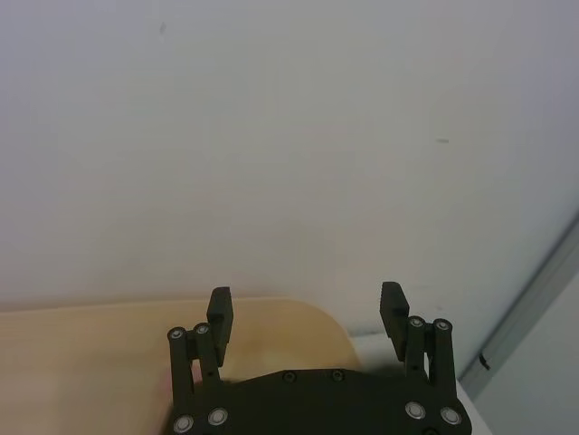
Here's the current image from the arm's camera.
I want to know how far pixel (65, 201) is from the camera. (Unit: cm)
approx. 23.2 cm

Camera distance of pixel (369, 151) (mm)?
approx. 272 mm

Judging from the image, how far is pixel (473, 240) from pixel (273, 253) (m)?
approx. 0.211 m

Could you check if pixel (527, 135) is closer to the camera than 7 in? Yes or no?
no

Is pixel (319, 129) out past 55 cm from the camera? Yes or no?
no

